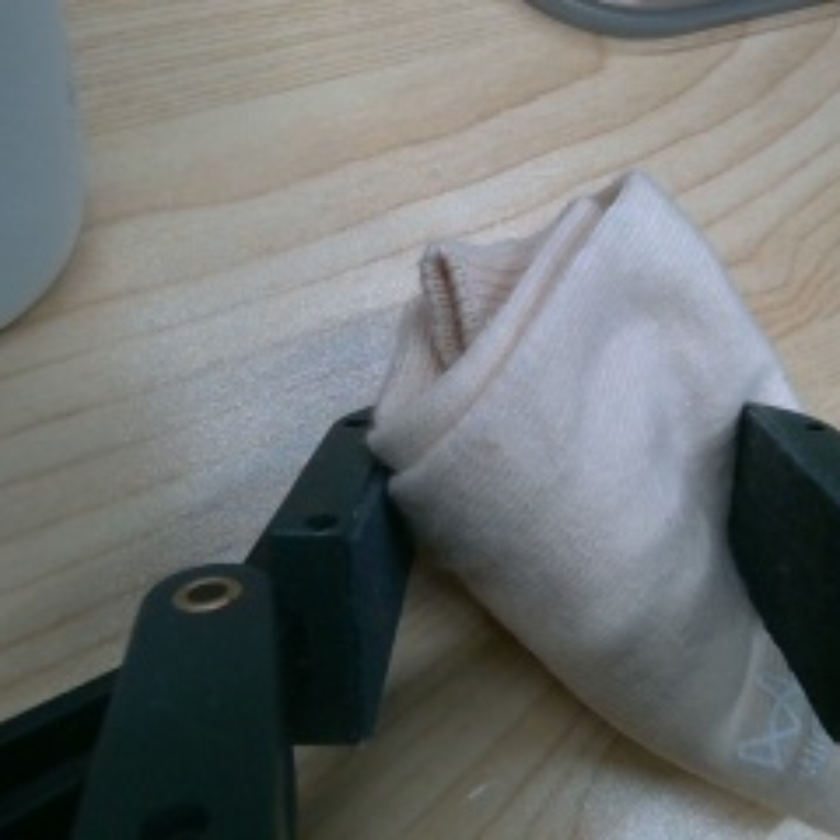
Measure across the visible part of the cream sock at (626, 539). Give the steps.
Physical size: about 6.7 cm
Edges: (517, 243), (717, 782)
Size in the image = sqrt((717 - 517)^2 + (782 - 243)^2) = 575 px
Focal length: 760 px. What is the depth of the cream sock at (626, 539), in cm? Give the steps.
Depth = focal length * physical size / size in the image = 760 * 6.7 / 575 = 8.9 cm
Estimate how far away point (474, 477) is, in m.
0.079
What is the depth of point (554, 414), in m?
0.080
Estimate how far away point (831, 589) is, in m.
0.072
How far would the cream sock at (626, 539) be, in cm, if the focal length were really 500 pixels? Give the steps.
Depth = focal length * physical size / size in the image = 500 * 6.7 / 575 = 5.8 cm
